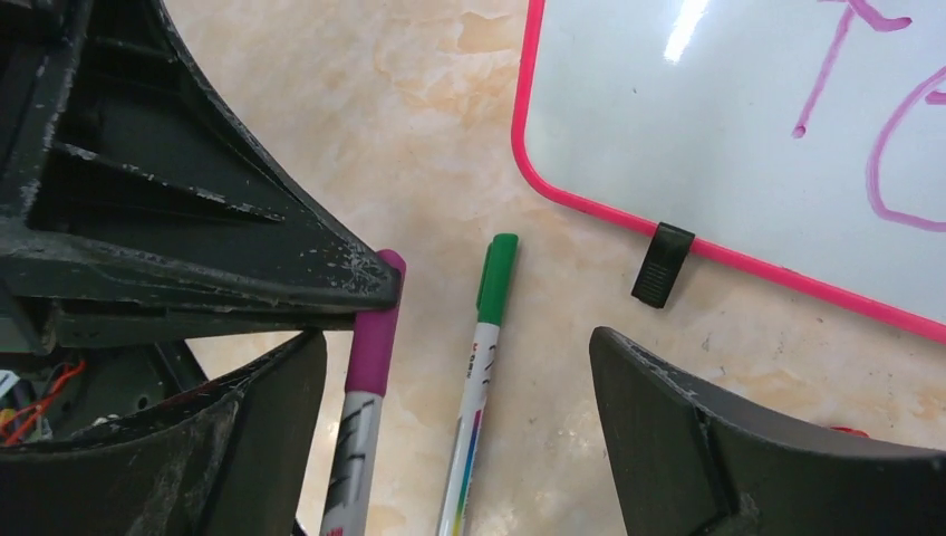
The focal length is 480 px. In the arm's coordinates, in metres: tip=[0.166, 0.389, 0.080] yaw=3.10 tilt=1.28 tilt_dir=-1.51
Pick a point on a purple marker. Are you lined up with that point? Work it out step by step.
Purple marker: pixel (376, 323)
Going straight down, the gripper lands at: (511, 375)
Gap right in the picture ≈ -0.016 m
Gap up in the picture ≈ -0.001 m
Picture right, in the arm's axes = (cos(yaw), sin(yaw)) = (cos(3.10), sin(3.10)) = (-0.999, 0.042)
Picture up, in the arm's axes = (-sin(yaw), cos(yaw)) = (-0.042, -0.999)
Move = gap right · picture right + gap up · picture up = -0.016 · (-0.999, 0.042) + (-0.001) · (-0.042, -0.999) = (0.016, 0.000) m
Goal = tip + move = (0.166, 0.389) + (0.016, 0.000) = (0.182, 0.389) m
Distance to move = √(0.016² + 0.000²) = 0.016 m
Lined up (within 0.02 m)? 0.016 < 0.02, so yes
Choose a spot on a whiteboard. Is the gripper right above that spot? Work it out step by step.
Whiteboard: pixel (734, 120)
Going straight down, the gripper lands at: (511, 375)
Gap right in the picture ≈ 0.090 m
Gap up in the picture ≈ 0.067 m
Picture right, in the arm's axes = (cos(yaw), sin(yaw)) = (cos(3.10), sin(3.10)) = (-0.999, 0.042)
Picture up, in the arm's axes = (-sin(yaw), cos(yaw)) = (-0.042, -0.999)
Move = gap right · picture right + gap up · picture up = 0.090 · (-0.999, 0.042) + 0.067 · (-0.042, -0.999) = (-0.093, -0.063) m
Goal = tip + move = (0.166, 0.389) + (-0.093, -0.063) = (0.073, 0.326) m
Distance to move = √((-0.093)² + (-0.063)²) = 0.112 m
Lined up (within 0.02 m)? 0.112 ≥ 0.02, so no
